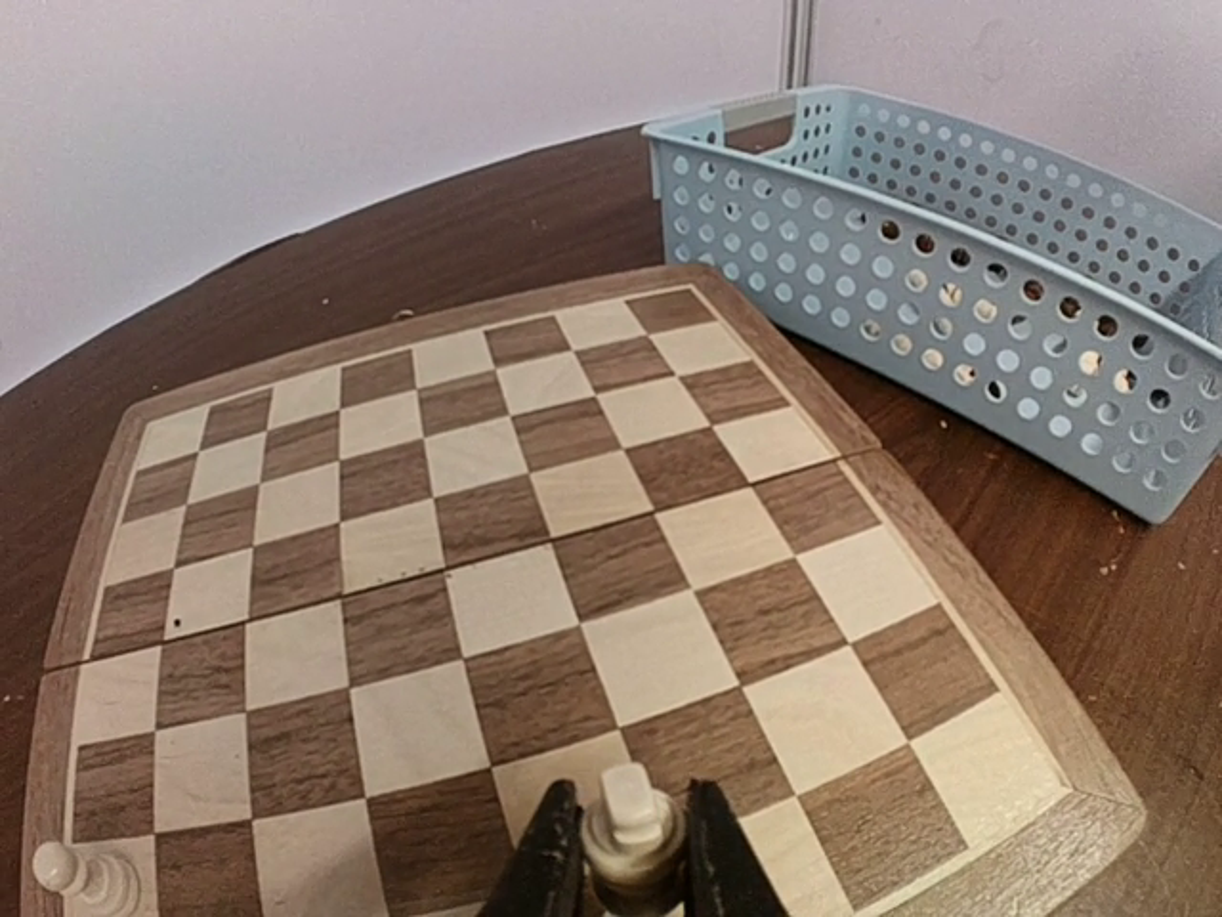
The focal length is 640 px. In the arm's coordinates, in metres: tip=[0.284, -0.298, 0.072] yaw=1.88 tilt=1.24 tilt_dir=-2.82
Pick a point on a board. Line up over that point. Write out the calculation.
Board: pixel (413, 572)
Going straight down, the gripper lands at: (635, 810)
Gap right in the picture ≈ -0.063 m
Gap up in the picture ≈ 0.075 m
Picture right, in the arm's axes = (cos(yaw), sin(yaw)) = (cos(1.88), sin(1.88)) = (-0.304, 0.953)
Picture up, in the arm's axes = (-sin(yaw), cos(yaw)) = (-0.953, -0.304)
Move = gap right · picture right + gap up · picture up = -0.063 · (-0.304, 0.953) + 0.075 · (-0.953, -0.304) = (-0.052, -0.083) m
Target = tip + move = (0.284, -0.298) + (-0.052, -0.083) = (0.232, -0.381) m
Distance to move = √((-0.052)² + (-0.083)²) = 0.098 m
Already lined up (within 0.02 m)? 0.098 ≥ 0.02, so no
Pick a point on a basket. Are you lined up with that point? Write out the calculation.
Basket: pixel (1024, 287)
Going straight down, the gripper lands at: (635, 810)
Gap right in the picture ≈ 0.137 m
Gap up in the picture ≈ 0.156 m
Picture right, in the arm's axes = (cos(yaw), sin(yaw)) = (cos(1.88), sin(1.88)) = (-0.304, 0.953)
Picture up, in the arm's axes = (-sin(yaw), cos(yaw)) = (-0.953, -0.304)
Move = gap right · picture right + gap up · picture up = 0.137 · (-0.304, 0.953) + 0.156 · (-0.953, -0.304) = (-0.190, 0.083) m
Target = tip + move = (0.284, -0.298) + (-0.190, 0.083) = (0.094, -0.215) m
Distance to move = √((-0.190)² + 0.083²) = 0.207 m
Lined up (within 0.02 m)? 0.207 ≥ 0.02, so no
